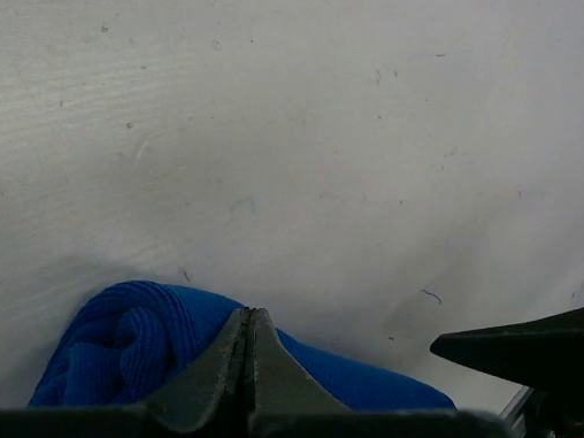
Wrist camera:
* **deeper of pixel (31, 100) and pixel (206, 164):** pixel (206, 164)
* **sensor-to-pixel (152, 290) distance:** 0.132 metres
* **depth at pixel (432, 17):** 0.266 metres
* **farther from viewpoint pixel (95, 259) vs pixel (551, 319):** pixel (551, 319)
